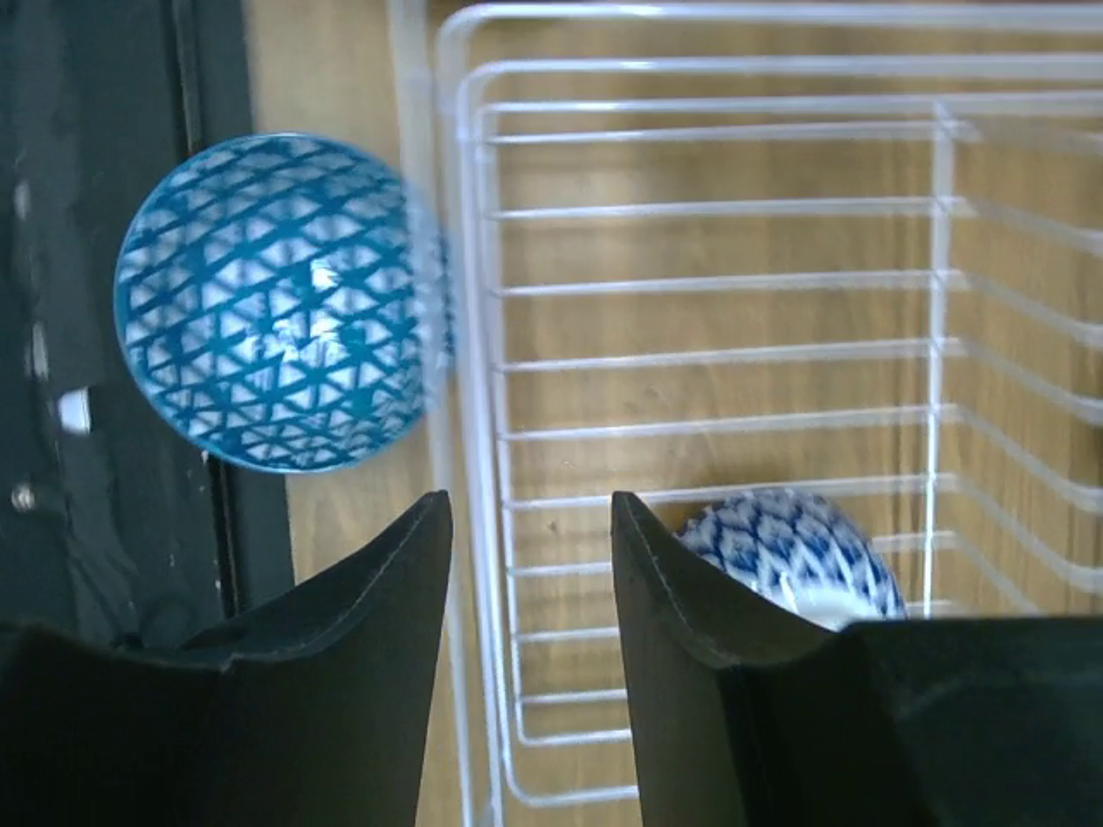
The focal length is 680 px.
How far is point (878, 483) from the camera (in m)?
0.326
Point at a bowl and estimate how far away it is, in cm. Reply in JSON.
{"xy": [273, 310], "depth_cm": 22.4}
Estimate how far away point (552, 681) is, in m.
0.321
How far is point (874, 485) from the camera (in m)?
0.326
